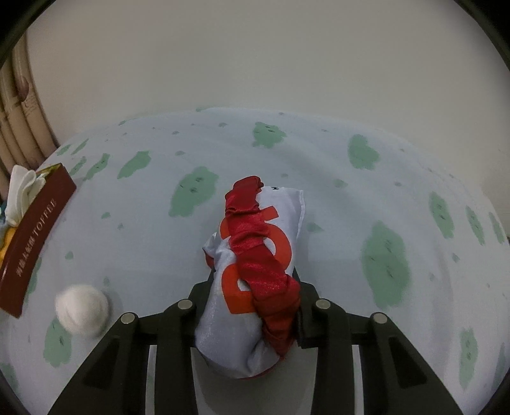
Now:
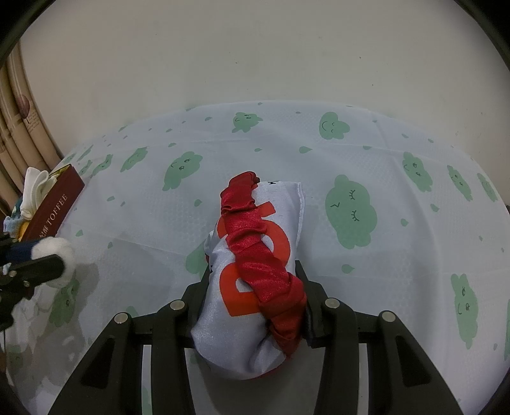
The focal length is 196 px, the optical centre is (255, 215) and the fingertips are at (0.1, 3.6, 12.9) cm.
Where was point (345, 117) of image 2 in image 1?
[374, 143]
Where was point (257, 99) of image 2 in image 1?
[278, 109]
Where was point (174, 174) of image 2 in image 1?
[184, 196]
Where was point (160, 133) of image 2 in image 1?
[165, 136]
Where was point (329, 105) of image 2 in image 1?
[357, 126]
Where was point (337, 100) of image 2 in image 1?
[364, 121]
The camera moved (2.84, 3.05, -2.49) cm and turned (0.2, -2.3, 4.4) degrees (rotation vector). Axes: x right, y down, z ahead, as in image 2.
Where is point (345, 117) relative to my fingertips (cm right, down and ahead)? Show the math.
Match in image 1: (374, 143)
Lens distortion: too large to triangulate
Estimated depth ~ 22.3 cm
Right of the camera ~ 12.2 cm
Down from the camera ~ -13.2 cm
Offset = (right, down, depth) - fingertips = (12.2, -13.2, 22.3) - (0.1, 3.6, 12.9) = (12.1, -16.8, 9.4) cm
Between the fingers? no
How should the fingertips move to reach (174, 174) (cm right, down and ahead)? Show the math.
Match in image 1: (184, 196)
Lens distortion: too large to triangulate
Estimated depth ~ 19.2 cm
Right of the camera ~ -8.6 cm
Down from the camera ~ -4.4 cm
Offset = (right, down, depth) - fingertips = (-8.6, -4.4, 19.2) - (0.1, 3.6, 12.9) = (-8.7, -8.0, 6.3) cm
Between the fingers? no
